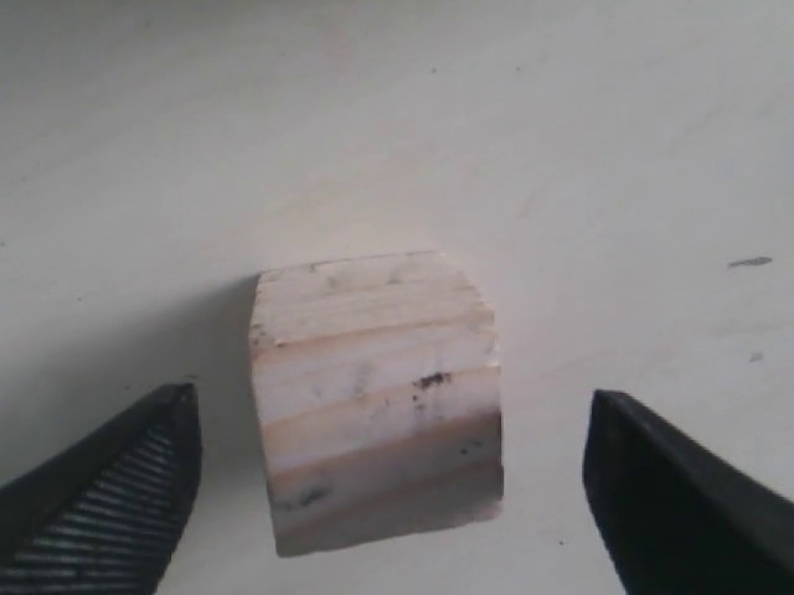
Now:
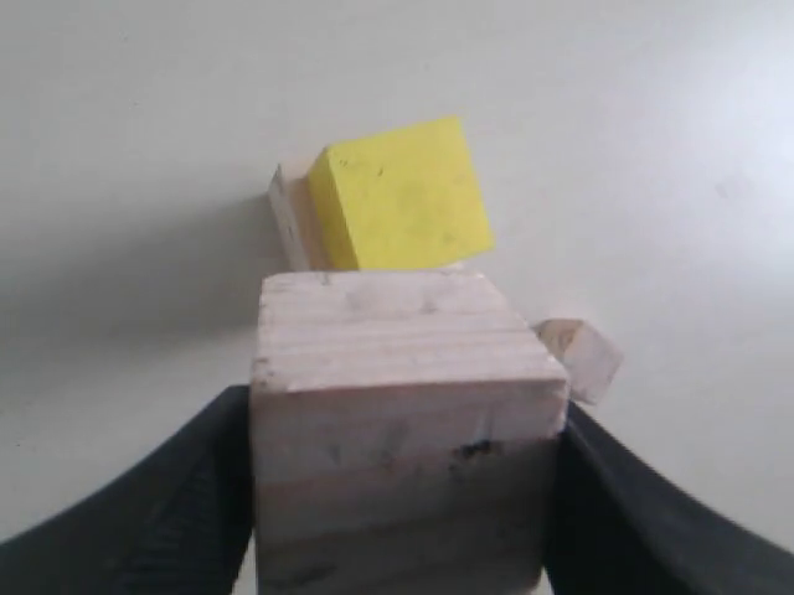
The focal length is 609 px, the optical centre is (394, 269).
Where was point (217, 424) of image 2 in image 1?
on the gripper
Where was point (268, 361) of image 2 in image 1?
moved
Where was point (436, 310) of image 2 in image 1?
moved
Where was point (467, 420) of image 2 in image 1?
moved
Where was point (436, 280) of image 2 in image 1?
moved
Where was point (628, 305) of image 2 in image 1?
out of view
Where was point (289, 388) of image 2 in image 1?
moved
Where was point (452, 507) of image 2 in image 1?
on the gripper
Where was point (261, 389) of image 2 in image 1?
moved
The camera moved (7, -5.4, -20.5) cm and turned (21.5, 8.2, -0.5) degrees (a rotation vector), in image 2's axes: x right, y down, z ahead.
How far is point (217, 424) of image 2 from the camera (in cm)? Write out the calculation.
Same point in image 1: it moves with the camera, so can't triangulate
Depth ≈ 10.2 cm
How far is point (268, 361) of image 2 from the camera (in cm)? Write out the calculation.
Same point in image 1: it moved, so can't triangulate
Depth ≈ 9.6 cm
